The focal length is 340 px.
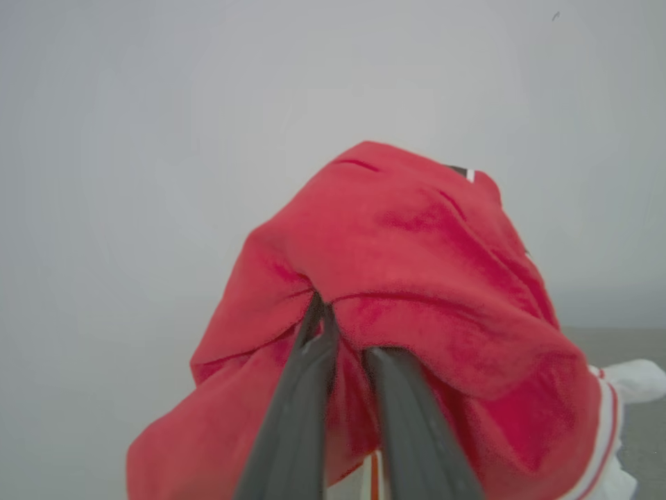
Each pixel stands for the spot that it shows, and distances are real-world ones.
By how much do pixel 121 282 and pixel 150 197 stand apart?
13.2 centimetres

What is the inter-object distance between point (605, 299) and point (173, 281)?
0.638 meters

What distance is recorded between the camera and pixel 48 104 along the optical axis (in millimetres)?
415

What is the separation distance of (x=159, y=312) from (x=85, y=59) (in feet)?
1.136

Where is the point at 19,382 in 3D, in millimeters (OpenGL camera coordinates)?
(-436, -185, -477)

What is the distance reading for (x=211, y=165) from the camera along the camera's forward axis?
0.470 metres

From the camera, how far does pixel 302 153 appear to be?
460 millimetres

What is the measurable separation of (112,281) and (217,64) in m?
0.333

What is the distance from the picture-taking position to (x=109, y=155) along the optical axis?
1.479ft

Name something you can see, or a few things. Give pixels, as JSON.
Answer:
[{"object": "red garment", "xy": [435, 277]}]

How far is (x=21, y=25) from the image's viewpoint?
377mm

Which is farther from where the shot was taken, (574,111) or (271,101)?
(271,101)

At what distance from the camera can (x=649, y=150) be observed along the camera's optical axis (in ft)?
1.176

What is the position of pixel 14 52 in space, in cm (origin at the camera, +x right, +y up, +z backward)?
(-37.2, 23.0, -38.5)

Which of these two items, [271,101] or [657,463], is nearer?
[657,463]

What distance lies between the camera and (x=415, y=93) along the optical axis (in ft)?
1.315

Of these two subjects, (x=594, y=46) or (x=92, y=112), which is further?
(x=92, y=112)

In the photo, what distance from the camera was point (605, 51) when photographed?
32.1 cm
